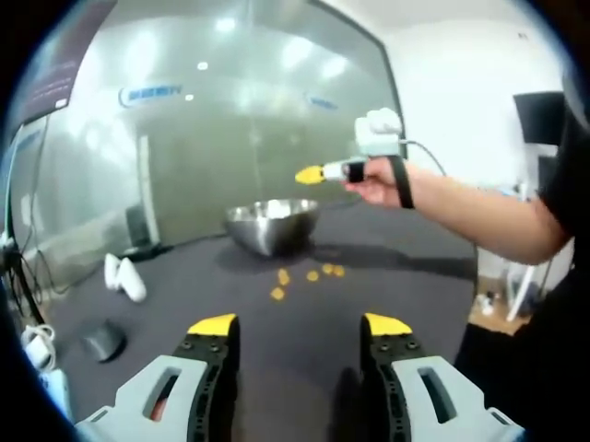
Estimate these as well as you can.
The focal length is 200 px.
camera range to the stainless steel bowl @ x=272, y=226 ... 30.1 cm
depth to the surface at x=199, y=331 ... 8.1 cm
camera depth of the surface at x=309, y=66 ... 75.5 cm
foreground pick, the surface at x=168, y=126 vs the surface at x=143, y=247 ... the surface at x=143, y=247
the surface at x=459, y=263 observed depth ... 23.7 cm
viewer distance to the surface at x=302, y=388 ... 10.9 cm
